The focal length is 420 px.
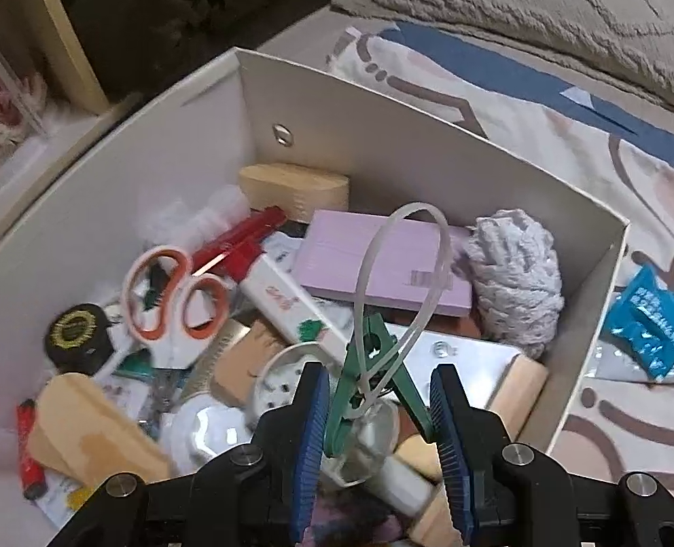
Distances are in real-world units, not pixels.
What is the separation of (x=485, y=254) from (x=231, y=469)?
0.16 m

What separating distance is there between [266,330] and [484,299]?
0.11m

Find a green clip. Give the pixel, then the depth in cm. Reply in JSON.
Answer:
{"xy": [370, 380], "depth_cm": 12.5}

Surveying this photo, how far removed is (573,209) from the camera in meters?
0.18

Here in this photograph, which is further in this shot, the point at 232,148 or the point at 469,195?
the point at 232,148

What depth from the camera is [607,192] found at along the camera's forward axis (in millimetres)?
293

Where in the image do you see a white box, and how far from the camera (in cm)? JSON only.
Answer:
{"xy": [350, 108], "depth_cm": 23.3}

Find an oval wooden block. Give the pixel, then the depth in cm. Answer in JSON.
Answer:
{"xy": [98, 434], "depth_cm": 15.5}

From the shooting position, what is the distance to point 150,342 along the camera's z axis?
8.08 inches

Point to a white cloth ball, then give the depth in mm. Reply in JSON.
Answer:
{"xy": [520, 278], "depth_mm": 183}

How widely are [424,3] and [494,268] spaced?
454mm

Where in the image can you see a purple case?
[382, 265]

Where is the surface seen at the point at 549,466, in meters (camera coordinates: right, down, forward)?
(0.040, 0.038, 0.068)

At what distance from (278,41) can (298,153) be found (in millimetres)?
289

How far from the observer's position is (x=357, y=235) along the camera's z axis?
23.8 cm

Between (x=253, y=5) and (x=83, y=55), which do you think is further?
(x=253, y=5)

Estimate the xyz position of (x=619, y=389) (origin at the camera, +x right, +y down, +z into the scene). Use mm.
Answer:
(181, 77, 221)

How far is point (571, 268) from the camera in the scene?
0.638ft

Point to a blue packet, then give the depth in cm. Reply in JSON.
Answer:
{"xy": [655, 319], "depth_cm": 21.5}

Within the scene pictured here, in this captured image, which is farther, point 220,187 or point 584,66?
point 584,66

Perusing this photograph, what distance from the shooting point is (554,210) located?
7.27 inches

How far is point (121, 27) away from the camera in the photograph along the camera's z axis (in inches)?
13.36

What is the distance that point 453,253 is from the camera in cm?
22.2
